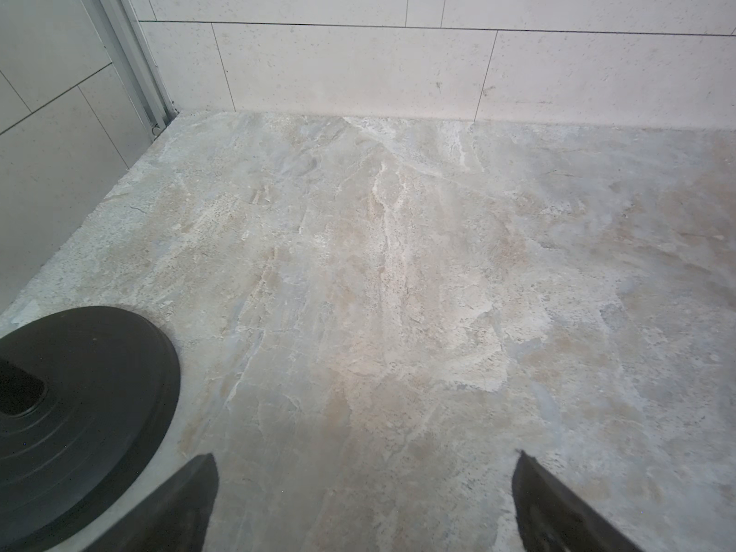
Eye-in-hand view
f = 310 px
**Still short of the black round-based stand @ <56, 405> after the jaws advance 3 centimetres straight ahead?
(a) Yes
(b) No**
(a)

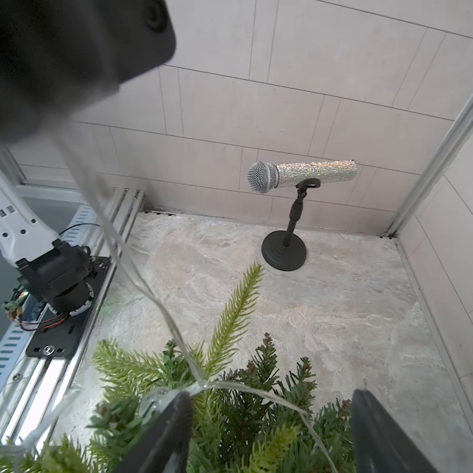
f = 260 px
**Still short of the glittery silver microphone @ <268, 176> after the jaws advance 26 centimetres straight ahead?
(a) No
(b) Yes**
(b)

